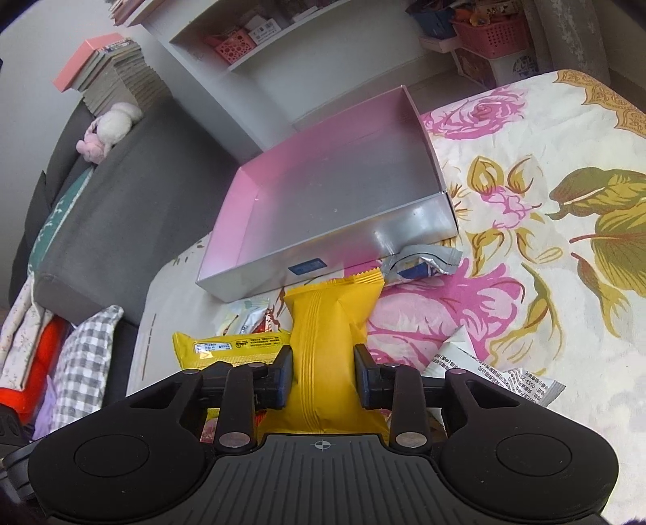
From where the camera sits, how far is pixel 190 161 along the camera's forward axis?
2.752 ft

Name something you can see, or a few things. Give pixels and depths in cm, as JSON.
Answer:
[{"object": "orange-yellow snack bag", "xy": [329, 335], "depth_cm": 12.6}, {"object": "grey sofa", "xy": [121, 202], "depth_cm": 56.7}, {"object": "flowered cloth", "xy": [545, 242], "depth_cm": 16.7}]

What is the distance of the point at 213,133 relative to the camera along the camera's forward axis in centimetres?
102.1

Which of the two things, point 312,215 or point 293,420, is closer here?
point 293,420

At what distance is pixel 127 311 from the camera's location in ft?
1.689

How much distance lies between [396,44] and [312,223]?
1.013 metres

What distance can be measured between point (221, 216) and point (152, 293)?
228 millimetres

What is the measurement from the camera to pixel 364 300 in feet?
0.490

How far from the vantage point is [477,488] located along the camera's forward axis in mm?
39

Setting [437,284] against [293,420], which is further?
[437,284]

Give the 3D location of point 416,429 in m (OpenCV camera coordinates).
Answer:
(0.021, 0.034, 0.060)

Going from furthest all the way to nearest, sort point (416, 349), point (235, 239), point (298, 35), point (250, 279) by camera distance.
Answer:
point (298, 35)
point (235, 239)
point (250, 279)
point (416, 349)

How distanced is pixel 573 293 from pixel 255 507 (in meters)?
0.200

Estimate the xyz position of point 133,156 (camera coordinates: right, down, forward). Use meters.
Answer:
(-0.497, -0.322, 0.626)

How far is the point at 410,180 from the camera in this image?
26.3cm

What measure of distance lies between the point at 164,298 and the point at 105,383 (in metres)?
0.186

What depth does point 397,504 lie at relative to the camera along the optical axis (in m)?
0.039

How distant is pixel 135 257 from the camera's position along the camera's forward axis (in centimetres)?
57.0
